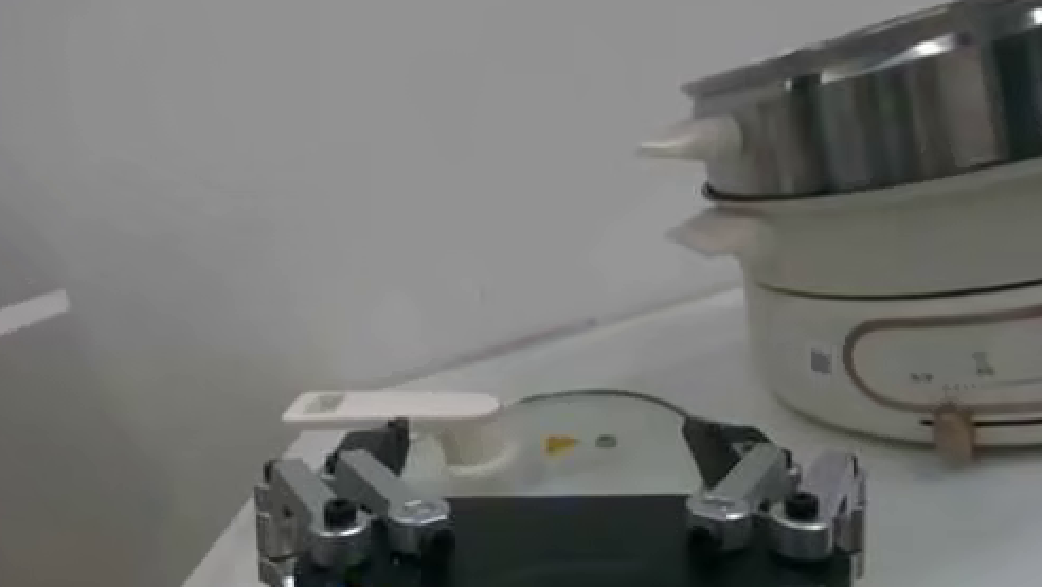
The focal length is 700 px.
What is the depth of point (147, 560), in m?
0.88
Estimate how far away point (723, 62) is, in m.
0.71
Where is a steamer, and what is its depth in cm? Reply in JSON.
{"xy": [932, 94], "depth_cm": 30.8}
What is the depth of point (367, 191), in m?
0.76
